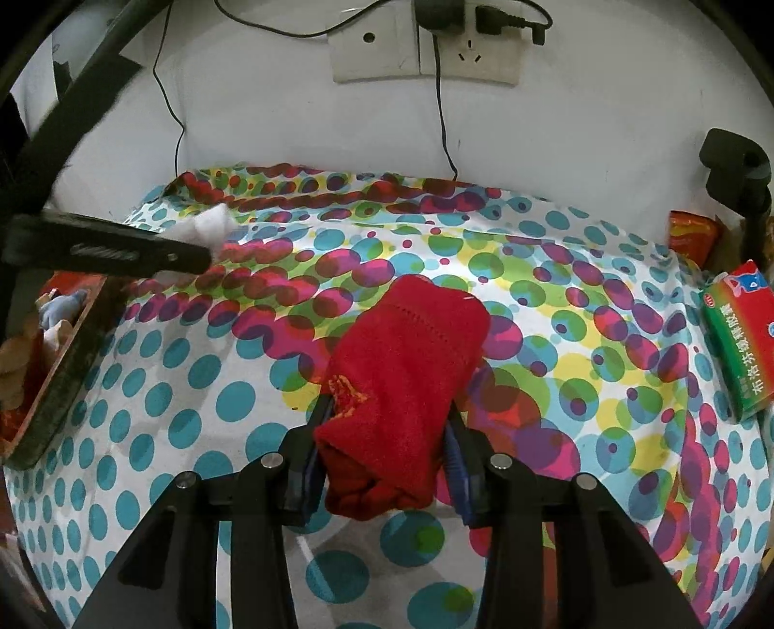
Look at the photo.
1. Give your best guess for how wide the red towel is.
1.7 inches.
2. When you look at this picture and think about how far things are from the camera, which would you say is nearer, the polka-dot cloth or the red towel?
The red towel.
